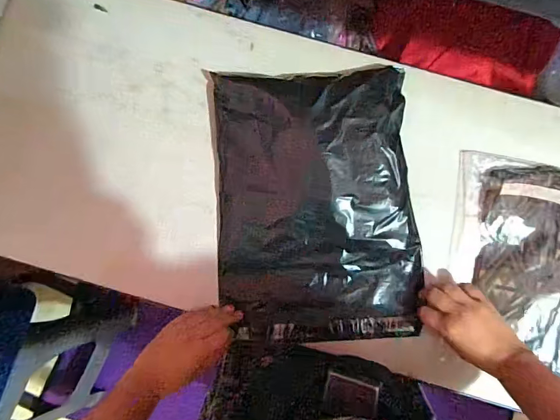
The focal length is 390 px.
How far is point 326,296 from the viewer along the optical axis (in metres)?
0.564

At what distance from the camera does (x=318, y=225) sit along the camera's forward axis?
55.9 cm

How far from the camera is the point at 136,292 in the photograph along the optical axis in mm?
620

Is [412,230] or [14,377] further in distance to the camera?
[14,377]

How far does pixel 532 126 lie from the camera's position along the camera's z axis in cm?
58.1

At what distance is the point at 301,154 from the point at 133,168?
0.877ft

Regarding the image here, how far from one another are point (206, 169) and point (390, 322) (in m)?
0.364

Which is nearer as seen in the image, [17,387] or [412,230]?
[412,230]

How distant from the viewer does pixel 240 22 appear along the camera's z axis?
631mm

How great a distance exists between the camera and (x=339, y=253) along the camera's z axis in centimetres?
55.8

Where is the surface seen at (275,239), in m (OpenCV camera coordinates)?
(-0.006, 0.043, 0.568)

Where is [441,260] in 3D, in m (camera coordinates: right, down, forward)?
(0.240, 0.075, 0.556)

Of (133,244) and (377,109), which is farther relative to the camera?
(133,244)

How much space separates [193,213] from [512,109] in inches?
21.03

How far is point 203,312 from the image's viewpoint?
53.9 cm

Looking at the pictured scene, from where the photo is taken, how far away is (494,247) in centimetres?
53.7

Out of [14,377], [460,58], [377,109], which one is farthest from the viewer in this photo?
[14,377]

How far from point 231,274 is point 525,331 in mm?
424

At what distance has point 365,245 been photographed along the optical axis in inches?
21.59

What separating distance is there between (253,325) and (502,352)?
1.086 ft

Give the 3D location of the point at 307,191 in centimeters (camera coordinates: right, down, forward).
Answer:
(4.1, -2.7, 55.5)

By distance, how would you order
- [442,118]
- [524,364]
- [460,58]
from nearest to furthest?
[524,364]
[442,118]
[460,58]

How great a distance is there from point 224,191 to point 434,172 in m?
0.357
